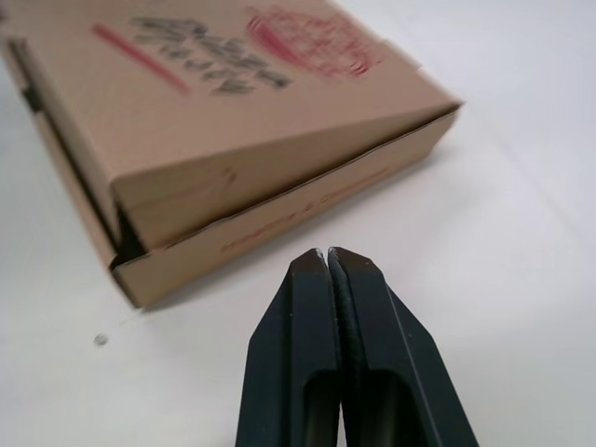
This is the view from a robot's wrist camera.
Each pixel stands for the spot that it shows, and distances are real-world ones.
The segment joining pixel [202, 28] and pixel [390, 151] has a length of 10.9 centimetres.
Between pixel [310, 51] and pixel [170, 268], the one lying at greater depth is pixel [310, 51].
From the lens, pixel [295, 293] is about 7.0 centimetres away.
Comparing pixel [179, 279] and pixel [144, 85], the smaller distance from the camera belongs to pixel [144, 85].
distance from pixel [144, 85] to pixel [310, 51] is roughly 9.7 centimetres
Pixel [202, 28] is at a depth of 17.2 centimetres.
